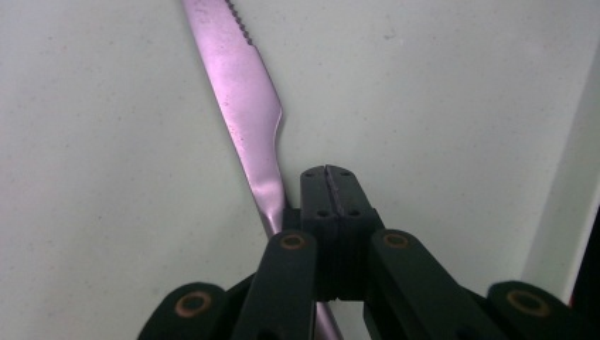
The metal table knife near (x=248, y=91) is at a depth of 11.6 cm.
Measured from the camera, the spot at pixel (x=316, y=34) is 12.2 cm away.
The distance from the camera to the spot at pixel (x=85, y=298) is 10.5 cm.
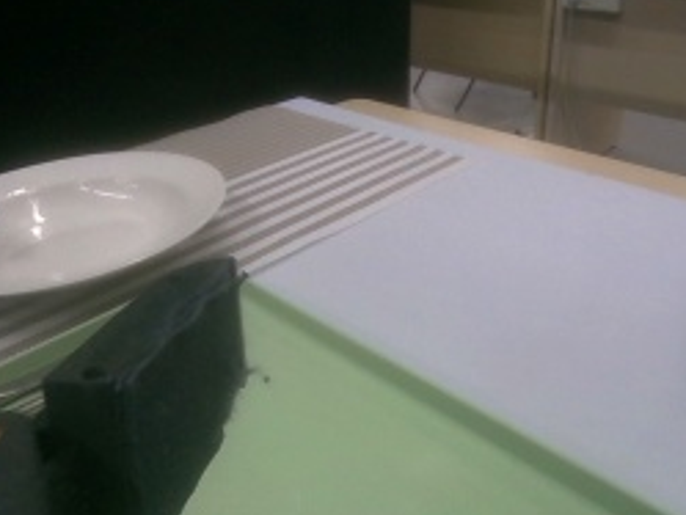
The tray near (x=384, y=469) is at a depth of 25.7 cm.
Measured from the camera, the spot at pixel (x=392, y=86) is 106.7 cm away.
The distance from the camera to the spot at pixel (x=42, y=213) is 48.0 cm.
